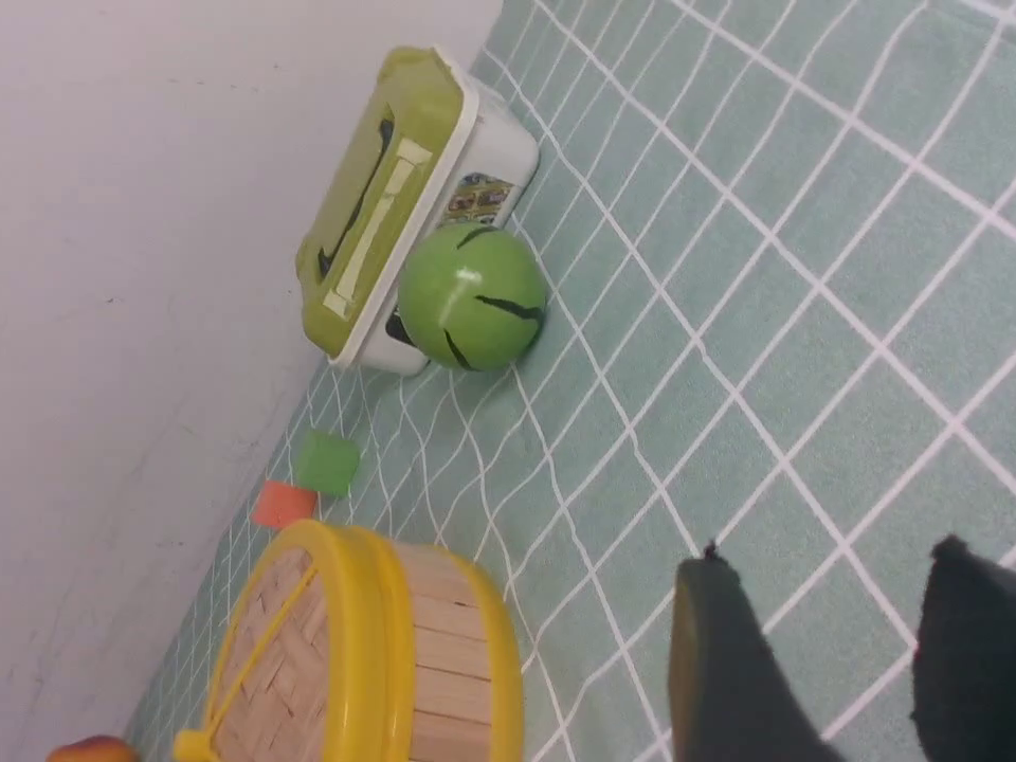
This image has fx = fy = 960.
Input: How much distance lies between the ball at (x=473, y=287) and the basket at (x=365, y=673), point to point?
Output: 19.0 cm
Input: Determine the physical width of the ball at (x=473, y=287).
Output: 7.6 cm
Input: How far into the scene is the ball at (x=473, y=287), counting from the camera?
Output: 46.9 cm
